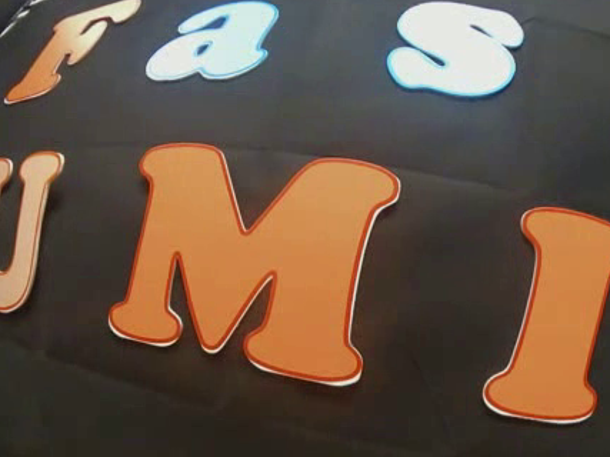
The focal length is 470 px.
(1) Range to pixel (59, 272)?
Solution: 65.3 cm
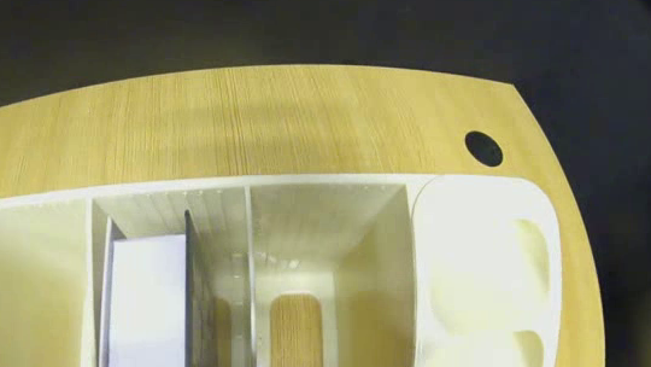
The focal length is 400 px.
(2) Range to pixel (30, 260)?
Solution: 19.9 cm
